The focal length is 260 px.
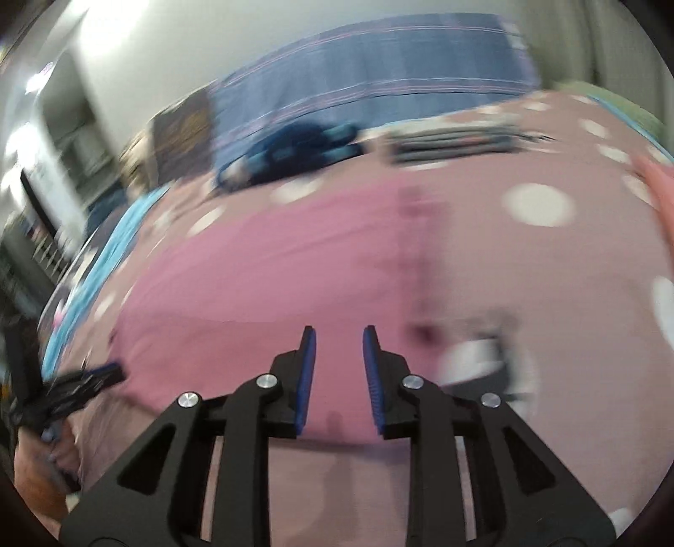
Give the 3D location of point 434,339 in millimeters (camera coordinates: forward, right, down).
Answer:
(164, 66, 50)

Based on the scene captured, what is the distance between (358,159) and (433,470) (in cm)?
45.1

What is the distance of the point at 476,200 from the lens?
0.798ft

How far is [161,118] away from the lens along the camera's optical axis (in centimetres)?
101.0

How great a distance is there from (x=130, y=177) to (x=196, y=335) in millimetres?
1462

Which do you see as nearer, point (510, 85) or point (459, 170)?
point (459, 170)

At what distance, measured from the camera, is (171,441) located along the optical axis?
0.05 m

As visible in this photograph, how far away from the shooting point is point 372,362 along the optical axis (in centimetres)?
9.4

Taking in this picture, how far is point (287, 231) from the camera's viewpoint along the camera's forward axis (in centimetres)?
31.1

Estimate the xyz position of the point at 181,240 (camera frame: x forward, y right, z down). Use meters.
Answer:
(0.431, -0.300, -0.051)

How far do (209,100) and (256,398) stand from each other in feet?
4.56

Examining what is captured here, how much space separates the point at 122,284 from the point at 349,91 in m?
0.98

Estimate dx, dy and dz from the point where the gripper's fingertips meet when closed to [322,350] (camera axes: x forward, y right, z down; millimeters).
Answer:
(50, -12, 24)

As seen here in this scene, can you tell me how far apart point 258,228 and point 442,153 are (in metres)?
0.28

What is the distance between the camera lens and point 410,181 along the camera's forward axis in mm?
308

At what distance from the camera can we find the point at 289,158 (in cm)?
41.0

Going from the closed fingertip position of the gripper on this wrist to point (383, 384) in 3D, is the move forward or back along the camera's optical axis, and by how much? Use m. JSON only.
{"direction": "back", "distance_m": 0.049}

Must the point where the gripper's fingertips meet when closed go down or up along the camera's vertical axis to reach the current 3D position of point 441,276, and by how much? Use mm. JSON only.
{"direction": "up", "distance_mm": 29}

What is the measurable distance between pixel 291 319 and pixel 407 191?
19.9cm

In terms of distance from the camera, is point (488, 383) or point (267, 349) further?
point (267, 349)

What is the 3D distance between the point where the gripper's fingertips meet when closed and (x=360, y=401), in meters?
0.05

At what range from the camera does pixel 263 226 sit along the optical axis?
1.114 ft

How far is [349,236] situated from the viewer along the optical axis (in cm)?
26.2

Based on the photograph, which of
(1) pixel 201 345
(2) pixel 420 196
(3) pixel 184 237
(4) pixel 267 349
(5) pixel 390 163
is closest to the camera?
(4) pixel 267 349

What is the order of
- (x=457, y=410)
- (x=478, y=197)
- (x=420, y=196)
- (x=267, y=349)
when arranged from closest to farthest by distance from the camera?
(x=457, y=410)
(x=267, y=349)
(x=478, y=197)
(x=420, y=196)

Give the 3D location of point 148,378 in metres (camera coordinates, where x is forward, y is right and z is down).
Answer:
(0.204, -0.204, 0.120)

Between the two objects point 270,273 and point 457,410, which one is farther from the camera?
point 270,273
